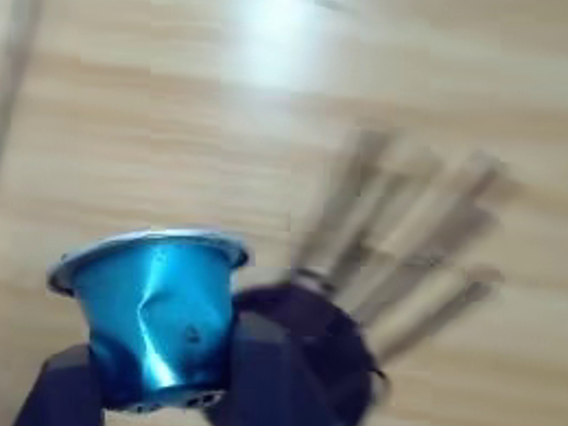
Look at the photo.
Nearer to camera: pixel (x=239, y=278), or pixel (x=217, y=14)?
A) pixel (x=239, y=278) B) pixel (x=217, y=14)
A)
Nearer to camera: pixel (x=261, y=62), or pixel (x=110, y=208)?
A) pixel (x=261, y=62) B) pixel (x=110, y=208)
B)
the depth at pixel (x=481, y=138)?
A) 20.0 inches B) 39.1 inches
A)
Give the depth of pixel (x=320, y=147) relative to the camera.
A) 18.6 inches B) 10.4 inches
A)
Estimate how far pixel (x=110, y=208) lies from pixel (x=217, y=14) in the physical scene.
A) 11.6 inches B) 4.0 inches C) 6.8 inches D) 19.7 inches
C)
